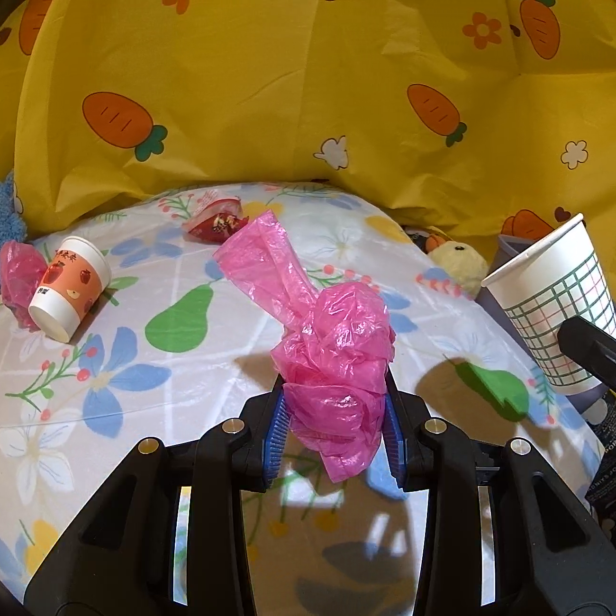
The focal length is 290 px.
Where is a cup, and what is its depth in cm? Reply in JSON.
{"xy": [555, 281], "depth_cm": 9.8}
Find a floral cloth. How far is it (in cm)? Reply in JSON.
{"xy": [168, 356], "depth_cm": 20.0}
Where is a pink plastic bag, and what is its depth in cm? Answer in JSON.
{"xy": [334, 354], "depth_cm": 8.9}
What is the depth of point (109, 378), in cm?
16.9
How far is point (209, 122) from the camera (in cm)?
32.4
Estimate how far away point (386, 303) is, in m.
0.29
